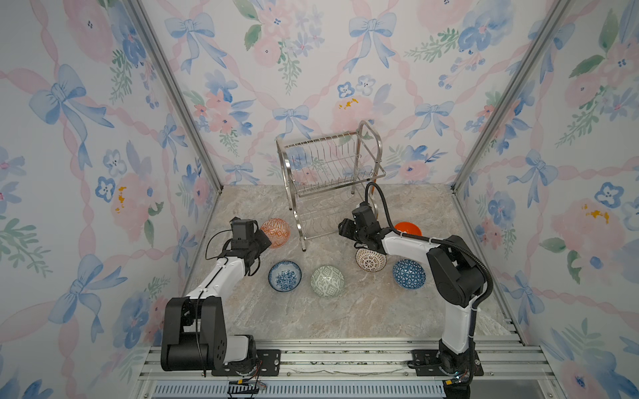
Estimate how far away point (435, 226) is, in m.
1.081
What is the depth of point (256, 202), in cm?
116.4
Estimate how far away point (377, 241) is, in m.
0.727
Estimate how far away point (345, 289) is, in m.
0.905
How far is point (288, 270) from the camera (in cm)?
92.9
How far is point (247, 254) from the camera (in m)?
0.657
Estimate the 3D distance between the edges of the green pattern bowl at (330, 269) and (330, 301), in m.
0.111
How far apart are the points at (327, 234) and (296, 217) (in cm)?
13.7
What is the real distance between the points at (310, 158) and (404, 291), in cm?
68.5
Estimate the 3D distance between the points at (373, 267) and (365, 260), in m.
0.038
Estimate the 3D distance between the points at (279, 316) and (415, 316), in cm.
46.3
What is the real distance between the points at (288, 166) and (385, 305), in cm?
57.9
